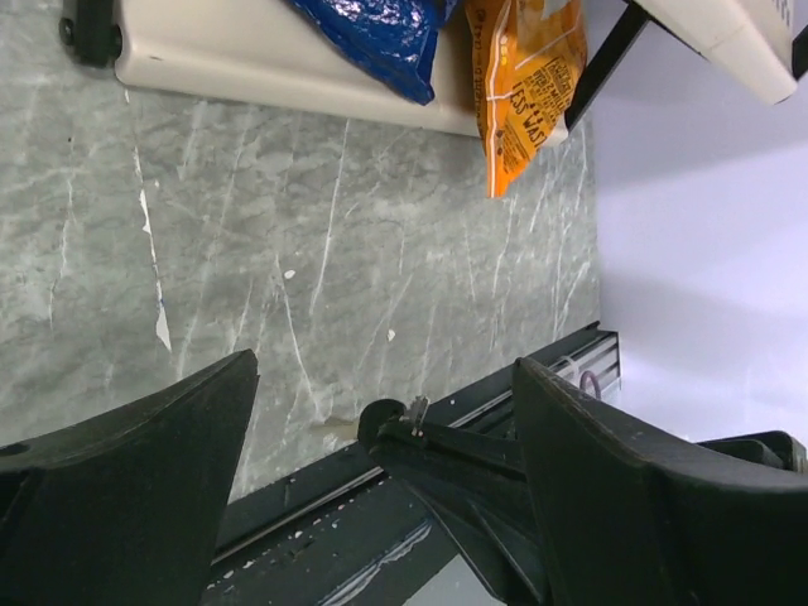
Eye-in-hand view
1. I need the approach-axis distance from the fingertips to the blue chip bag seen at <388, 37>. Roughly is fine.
24 centimeters
